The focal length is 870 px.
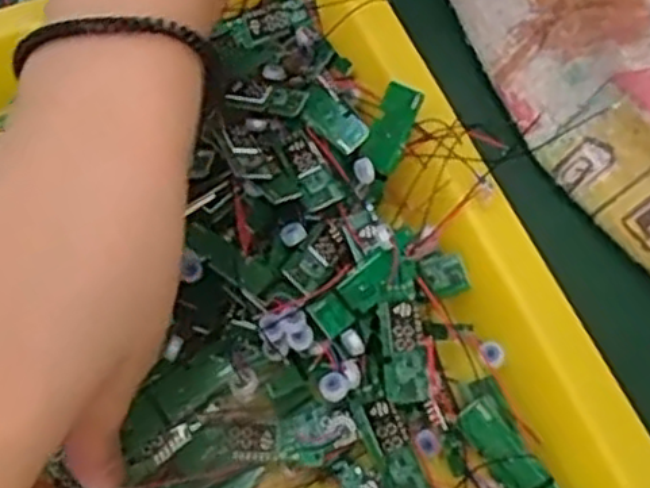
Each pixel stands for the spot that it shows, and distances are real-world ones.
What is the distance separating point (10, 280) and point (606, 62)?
0.607 ft

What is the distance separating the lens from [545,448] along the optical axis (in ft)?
0.859

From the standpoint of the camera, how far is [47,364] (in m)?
0.200

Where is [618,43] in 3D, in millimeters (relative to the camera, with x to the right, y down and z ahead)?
(85, -59, 260)

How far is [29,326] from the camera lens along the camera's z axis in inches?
7.72

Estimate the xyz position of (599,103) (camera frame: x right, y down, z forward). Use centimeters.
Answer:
(8.5, -4.5, 28.0)

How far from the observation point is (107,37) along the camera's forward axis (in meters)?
0.206

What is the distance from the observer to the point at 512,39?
0.999 ft

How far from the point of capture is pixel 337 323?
0.265 m

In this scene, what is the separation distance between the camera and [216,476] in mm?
262

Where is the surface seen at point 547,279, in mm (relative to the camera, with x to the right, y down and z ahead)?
(66, 10, 271)

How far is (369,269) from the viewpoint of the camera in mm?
271

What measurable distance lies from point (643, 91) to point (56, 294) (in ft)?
0.585

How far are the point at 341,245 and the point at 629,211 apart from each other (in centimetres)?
9.2

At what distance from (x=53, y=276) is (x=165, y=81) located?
0.180 feet

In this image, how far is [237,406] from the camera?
0.269m
